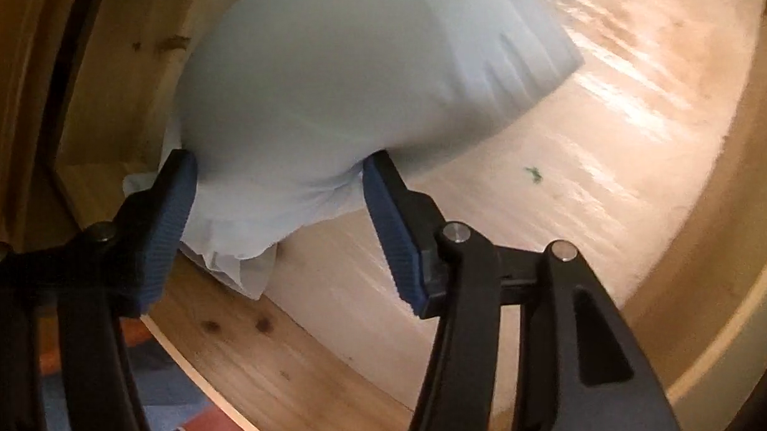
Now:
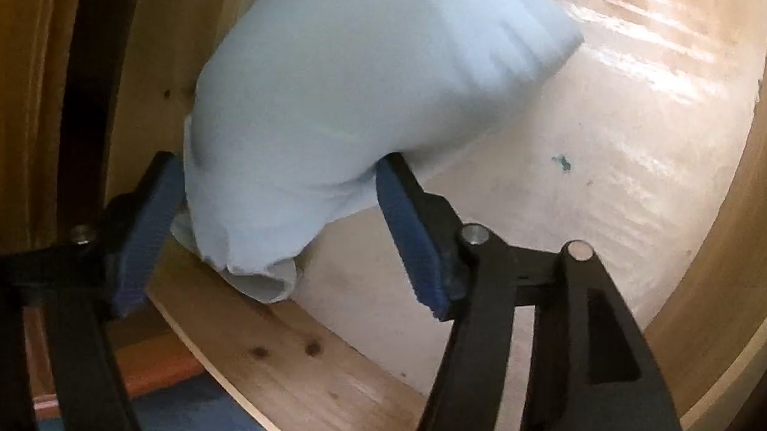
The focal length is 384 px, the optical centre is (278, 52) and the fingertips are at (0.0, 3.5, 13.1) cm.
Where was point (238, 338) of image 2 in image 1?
[191, 310]
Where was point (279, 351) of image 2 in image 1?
[230, 326]
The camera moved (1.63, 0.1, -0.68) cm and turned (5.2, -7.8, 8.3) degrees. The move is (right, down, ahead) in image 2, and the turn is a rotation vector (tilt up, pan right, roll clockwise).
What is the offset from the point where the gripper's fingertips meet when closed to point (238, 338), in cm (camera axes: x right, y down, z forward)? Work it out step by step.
In image 1: (191, 310)
Lens distortion: large, but it has little effect on this depth
With the camera's turn undone = (191, 310) rotated by (-5.2, 7.8, -8.3) degrees = (283, 366)
Parallax in x = 283 − 238 = 45 px
Pixels from centre = 283 − 278 = 5 px
Depth = (focal length × move right − pixels from centre × move ahead) ÷ parallax = (384 × 1.63 − 5 × (-0.68)) ÷ 45 = (625.92 − (-3.4)) ÷ 45 = 629.32 ÷ 45 = 14.0 cm
Right of the camera ≈ -1.8 cm
Down from the camera ≈ 13.2 cm
Offset = (right, down, depth) − fingertips = (-1.8, 13.2, 14.0) − (0.0, 3.5, 13.1) = (-1.8, 9.7, 0.9) cm
Between the fingers? no
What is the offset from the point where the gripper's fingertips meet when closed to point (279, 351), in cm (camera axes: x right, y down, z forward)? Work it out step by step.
In image 1: (230, 326)
Lens distortion: large, but it has little effect on this depth
With the camera's turn undone = (230, 326) rotated by (-5.2, 7.8, -8.3) degrees = (326, 383)
Parallax in x = 326 − 279 = 47 px
Pixels from centre = 326 − 278 = 48 px
Depth = (focal length × move right − pixels from centre × move ahead) ÷ parallax = (384 × 1.63 − 48 × (-0.68)) ÷ 47 = (625.92 − (-32.64)) ÷ 47 = 658.56 ÷ 47 = 14.0 cm
Right of the camera ≈ 0.0 cm
Down from the camera ≈ 14.1 cm
Offset = (right, down, depth) − fingertips = (0.0, 14.1, 14.0) − (0.0, 3.5, 13.1) = (0.0, 10.6, 0.9) cm
Between the fingers? no
